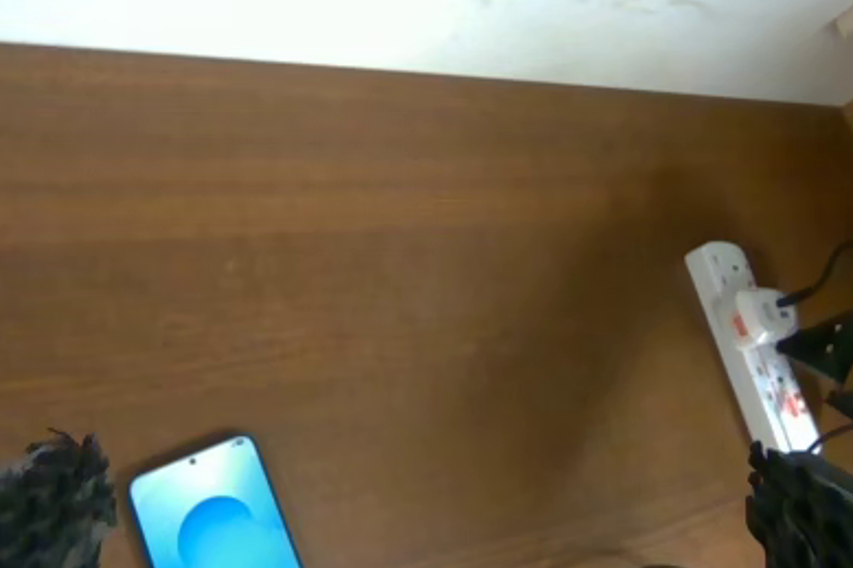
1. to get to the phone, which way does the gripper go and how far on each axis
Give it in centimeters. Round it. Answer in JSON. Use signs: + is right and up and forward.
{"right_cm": -12, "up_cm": -27, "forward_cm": 20}
